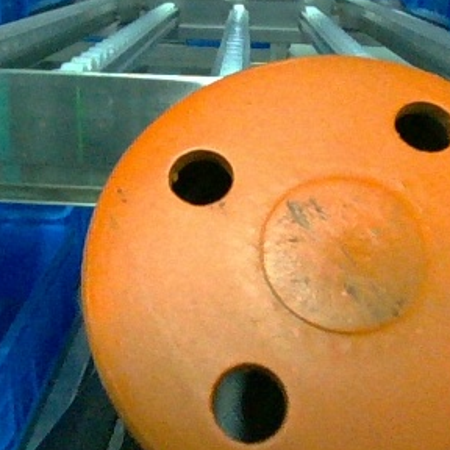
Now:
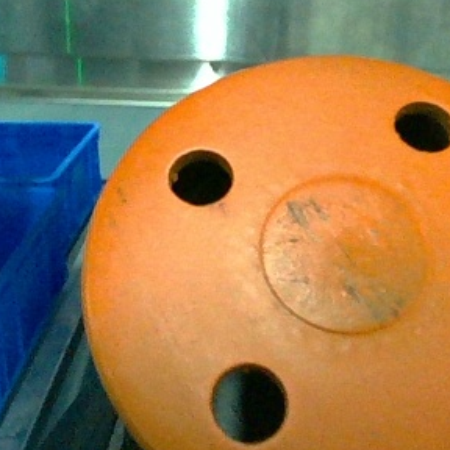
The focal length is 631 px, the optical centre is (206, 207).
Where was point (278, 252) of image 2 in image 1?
moved
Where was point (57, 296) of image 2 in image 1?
[68, 331]
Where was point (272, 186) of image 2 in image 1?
moved
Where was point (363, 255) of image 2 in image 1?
moved
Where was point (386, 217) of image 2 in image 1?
moved
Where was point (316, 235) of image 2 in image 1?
moved
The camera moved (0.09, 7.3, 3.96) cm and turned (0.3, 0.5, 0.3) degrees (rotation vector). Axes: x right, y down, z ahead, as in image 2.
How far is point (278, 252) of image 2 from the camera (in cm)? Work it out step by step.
Match in image 1: it moved, so can't triangulate
Estimated depth ≈ 6.9 cm
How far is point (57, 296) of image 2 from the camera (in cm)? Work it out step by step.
Match in image 1: (68, 331)
Lens distortion: small
Without the rotation = (68, 331) rotated by (-0.3, -0.5, -0.3) degrees = (63, 335)
Parallax in y = 335 − 296 = 39 px
Pixels from centre = 335 − 207 = 128 px
Depth = (focal length × move down − pixels from centre × move ahead) ÷ parallax = (631 × 7.3 − 128 × 3.96) ÷ 39 = (4606.3 − 506.88) ÷ 39 = 4099.42 ÷ 39 = 105.1 cm
